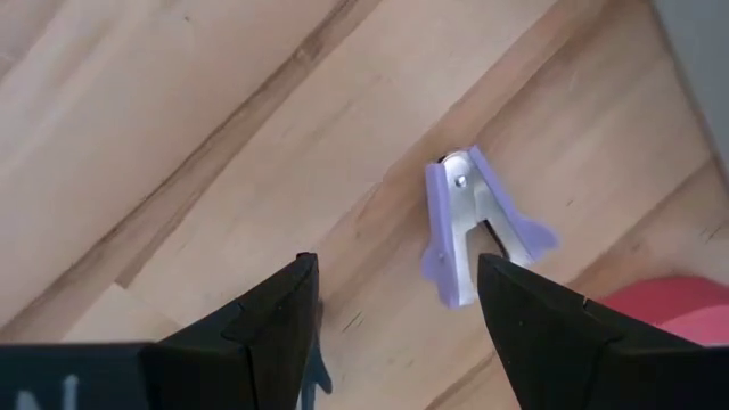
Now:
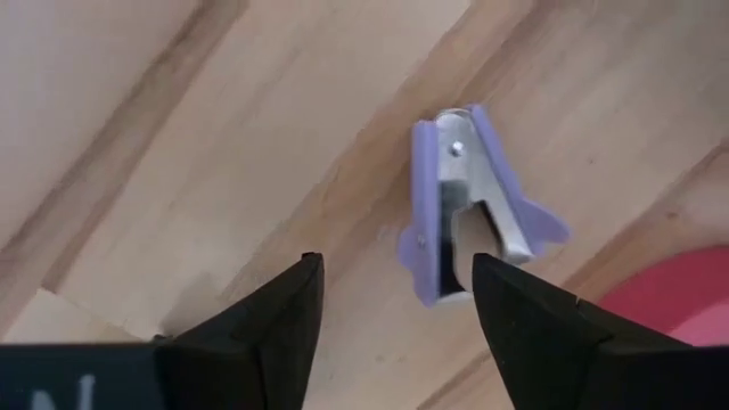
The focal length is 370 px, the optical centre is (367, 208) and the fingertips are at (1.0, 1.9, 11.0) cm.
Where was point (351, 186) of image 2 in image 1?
[378, 212]
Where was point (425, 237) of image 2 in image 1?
[443, 252]
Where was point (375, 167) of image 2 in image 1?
[397, 199]
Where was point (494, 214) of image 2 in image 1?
[497, 230]
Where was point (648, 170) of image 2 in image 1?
[615, 210]
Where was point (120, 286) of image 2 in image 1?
[179, 284]
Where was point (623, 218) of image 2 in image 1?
[597, 248]
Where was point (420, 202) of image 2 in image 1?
[438, 225]
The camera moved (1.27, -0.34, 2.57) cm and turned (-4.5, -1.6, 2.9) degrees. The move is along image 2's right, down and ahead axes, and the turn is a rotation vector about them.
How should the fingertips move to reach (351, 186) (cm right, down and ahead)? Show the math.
Match in image 1: (378, 212)
Lens distortion: small
Without the rotation = (378, 212) rotated by (4.5, 1.6, -2.9) degrees = (388, 182)
Parallax in x = 388 - 351 = 37 px
Pixels from centre = 388 - 367 = 21 px
Depth = (focal length * move right - pixels from centre * move ahead) / parallax = (370 * 1.27 - 21 * 2.57) / 37 = (469.9 - 53.97) / 37 = 415.93 / 37 = 11.2 cm
Right of the camera = (x - centre x) * depth / focal length = (351 - 367) * 11.2 / 370 = -0.5 cm
Down from the camera = (y - centre y) * depth / focal length = (186 - 208) * 11.2 / 370 = -0.7 cm
Offset = (right, down, depth) - fingertips = (-0.5, -0.7, 11.2) - (1.0, 1.9, 11.0) = (-1.5, -2.6, 0.2) cm
Would closing now pinch that exact spot? no
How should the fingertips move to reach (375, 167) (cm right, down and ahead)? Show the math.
Match in image 1: (397, 199)
Lens distortion: small
Without the rotation = (397, 199) rotated by (4.5, 1.6, -2.9) degrees = (406, 168)
Parallax in x = 406 - 375 = 31 px
Pixels from centre = 406 - 367 = 39 px
Depth = (focal length * move right - pixels from centre * move ahead) / parallax = (370 * 1.27 - 39 * 2.57) / 31 = (469.9 - 100.23) / 31 = 369.67 / 31 = 11.9 cm
Right of the camera = (x - centre x) * depth / focal length = (375 - 367) * 11.9 / 370 = 0.3 cm
Down from the camera = (y - centre y) * depth / focal length = (167 - 208) * 11.9 / 370 = -1.3 cm
Offset = (right, down, depth) - fingertips = (0.3, -1.3, 11.9) - (1.0, 1.9, 11.0) = (-0.7, -3.2, 0.9) cm
Would closing now pinch that exact spot? no
